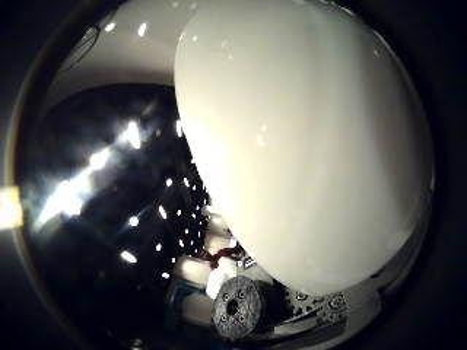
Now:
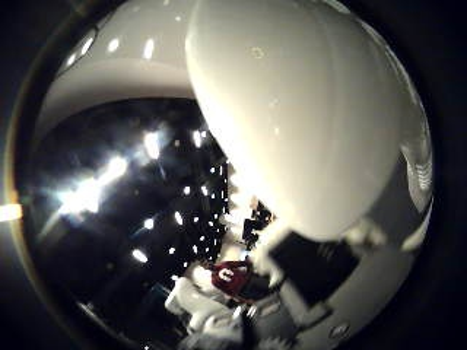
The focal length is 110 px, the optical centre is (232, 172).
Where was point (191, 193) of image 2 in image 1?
[174, 184]
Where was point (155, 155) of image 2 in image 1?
[138, 145]
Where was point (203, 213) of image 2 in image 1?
[185, 205]
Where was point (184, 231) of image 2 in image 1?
[169, 225]
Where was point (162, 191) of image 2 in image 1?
[144, 184]
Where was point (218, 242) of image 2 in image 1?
[201, 234]
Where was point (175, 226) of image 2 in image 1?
[160, 221]
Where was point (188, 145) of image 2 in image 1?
[170, 134]
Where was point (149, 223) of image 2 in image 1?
[136, 220]
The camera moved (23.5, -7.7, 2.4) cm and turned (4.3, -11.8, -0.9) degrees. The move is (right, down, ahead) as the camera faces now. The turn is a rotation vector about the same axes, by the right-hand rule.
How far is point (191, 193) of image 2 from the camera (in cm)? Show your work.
Match in image 1: (174, 184)
Lens distortion: too large to triangulate
Depth by eye: about 450.0 cm
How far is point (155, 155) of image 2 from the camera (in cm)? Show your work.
Match in image 1: (138, 145)
Lens distortion: too large to triangulate
Depth by eye: about 248.4 cm
